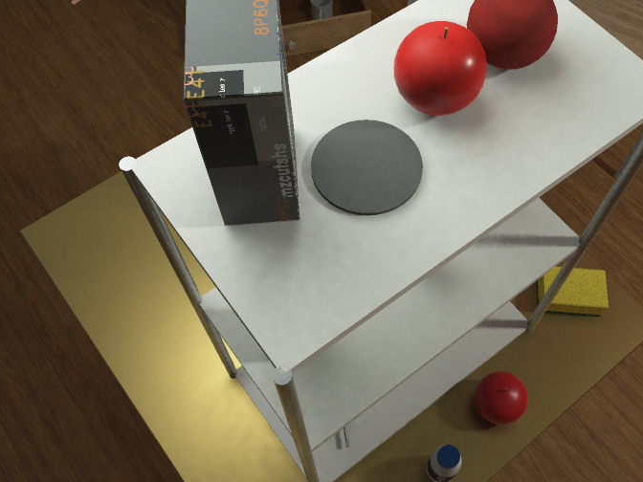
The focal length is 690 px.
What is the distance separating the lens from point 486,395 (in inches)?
39.46

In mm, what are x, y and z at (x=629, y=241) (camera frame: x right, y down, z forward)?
(998, 2, 2202)

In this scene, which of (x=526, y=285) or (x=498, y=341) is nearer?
(x=526, y=285)

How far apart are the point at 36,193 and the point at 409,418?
69.40 inches

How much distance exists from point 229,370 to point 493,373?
0.397 meters

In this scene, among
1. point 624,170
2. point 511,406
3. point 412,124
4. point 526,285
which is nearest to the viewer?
point 412,124

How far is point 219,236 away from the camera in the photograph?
54.6 cm

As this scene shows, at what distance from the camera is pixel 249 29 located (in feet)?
1.440

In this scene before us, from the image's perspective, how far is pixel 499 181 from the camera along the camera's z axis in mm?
561

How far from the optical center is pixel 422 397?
1057 mm

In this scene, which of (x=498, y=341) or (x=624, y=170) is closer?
(x=624, y=170)

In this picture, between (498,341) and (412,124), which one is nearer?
(412,124)

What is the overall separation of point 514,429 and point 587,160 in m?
0.590

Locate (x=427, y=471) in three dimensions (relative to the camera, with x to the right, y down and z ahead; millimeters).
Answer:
(155, 338, 1011)

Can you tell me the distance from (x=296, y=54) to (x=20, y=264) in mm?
1211

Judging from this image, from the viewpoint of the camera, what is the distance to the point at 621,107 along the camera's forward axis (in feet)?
1.940

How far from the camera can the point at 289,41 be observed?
253.8cm

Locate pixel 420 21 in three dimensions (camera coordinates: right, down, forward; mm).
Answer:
(93, -206, 646)

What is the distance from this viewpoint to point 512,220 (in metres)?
0.869

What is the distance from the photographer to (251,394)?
3.512 ft

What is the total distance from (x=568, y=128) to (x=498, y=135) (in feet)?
0.203

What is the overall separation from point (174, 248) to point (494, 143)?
1.094 feet

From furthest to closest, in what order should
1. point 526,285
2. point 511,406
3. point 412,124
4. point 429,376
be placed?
point 429,376 > point 511,406 > point 526,285 > point 412,124
